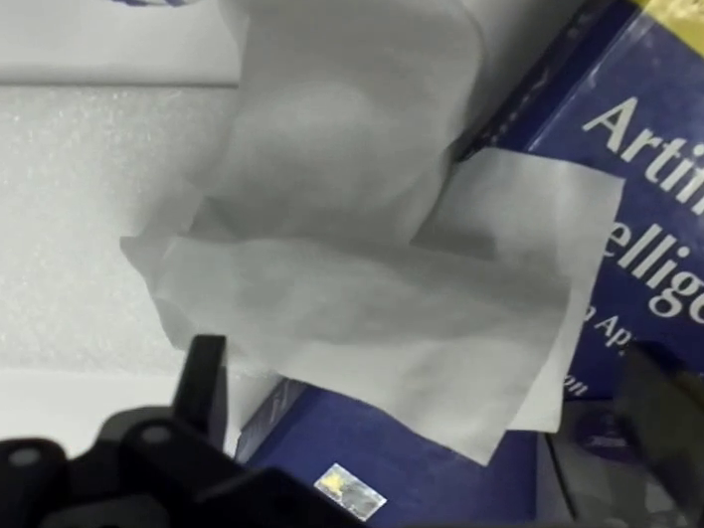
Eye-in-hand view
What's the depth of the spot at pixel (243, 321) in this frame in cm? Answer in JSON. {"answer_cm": 18.7}
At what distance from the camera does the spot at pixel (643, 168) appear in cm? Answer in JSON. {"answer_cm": 23.0}
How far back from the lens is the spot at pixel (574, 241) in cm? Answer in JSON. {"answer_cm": 22.9}
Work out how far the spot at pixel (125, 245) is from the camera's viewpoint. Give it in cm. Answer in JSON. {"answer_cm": 27.2}
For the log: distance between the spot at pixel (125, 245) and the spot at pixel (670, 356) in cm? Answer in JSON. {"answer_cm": 19.3}
